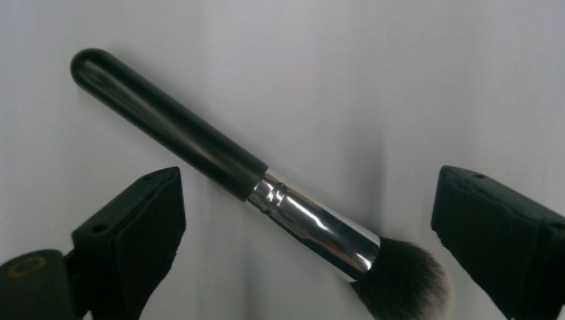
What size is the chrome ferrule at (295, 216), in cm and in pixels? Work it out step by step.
Real size ≈ 5.1 cm
Endpoints: (254, 190), (372, 264)
Size in the image = √((372 − 254)² + (264 − 190)²) = 139 px
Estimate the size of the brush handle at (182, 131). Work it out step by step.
Real size ≈ 8.1 cm
Endpoints: (75, 56), (255, 183)
Size in the image = √((255 − 75)² + (183 − 56)²) = 220 px
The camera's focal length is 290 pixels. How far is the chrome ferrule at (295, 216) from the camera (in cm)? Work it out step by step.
Distance = focal length × real size ÷ size in the image = 290 × 5.1 ÷ 139 = 10.6 cm
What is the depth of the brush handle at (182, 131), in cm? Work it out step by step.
Distance = focal length × real size ÷ size in the image = 290 × 8.1 ÷ 220 = 10.7 cm
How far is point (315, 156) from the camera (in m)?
0.122
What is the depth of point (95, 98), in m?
0.110
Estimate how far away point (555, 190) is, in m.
0.126
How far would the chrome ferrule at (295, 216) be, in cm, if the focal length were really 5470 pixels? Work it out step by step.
Distance = focal length × real size ÷ size in the image = 5470 × 5.1 ÷ 139 = 200.7 cm
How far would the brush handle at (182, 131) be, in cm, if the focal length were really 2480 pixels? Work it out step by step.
Distance = focal length × real size ÷ size in the image = 2480 × 8.1 ÷ 220 = 91.3 cm
